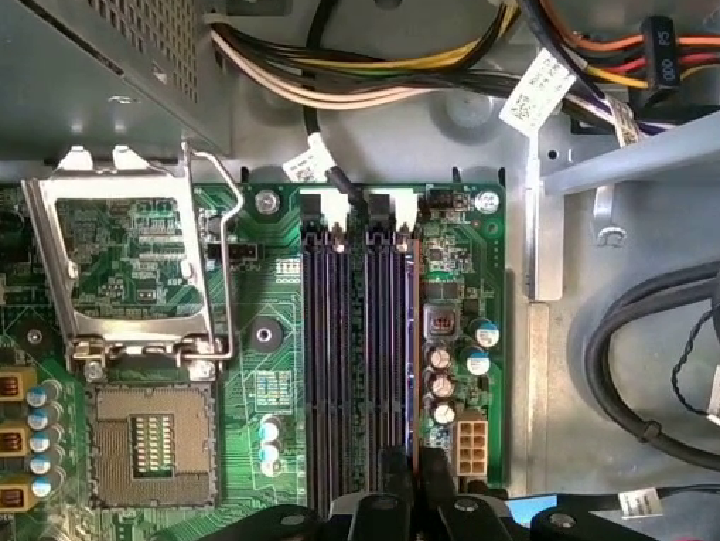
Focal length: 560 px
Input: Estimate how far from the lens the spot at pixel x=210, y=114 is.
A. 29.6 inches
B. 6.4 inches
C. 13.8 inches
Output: B. 6.4 inches
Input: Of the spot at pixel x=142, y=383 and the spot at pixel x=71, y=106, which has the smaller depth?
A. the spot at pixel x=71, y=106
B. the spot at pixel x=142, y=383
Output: A. the spot at pixel x=71, y=106
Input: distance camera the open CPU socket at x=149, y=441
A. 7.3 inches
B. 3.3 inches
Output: A. 7.3 inches
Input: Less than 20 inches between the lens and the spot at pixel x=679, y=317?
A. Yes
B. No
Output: A. Yes
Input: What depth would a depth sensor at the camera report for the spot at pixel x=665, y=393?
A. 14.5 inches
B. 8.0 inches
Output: B. 8.0 inches
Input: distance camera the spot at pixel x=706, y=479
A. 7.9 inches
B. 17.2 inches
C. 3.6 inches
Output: A. 7.9 inches
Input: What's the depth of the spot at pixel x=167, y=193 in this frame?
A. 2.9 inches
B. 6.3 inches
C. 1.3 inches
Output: B. 6.3 inches
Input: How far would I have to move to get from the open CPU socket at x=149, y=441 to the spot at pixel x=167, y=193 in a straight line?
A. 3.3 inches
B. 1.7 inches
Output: A. 3.3 inches
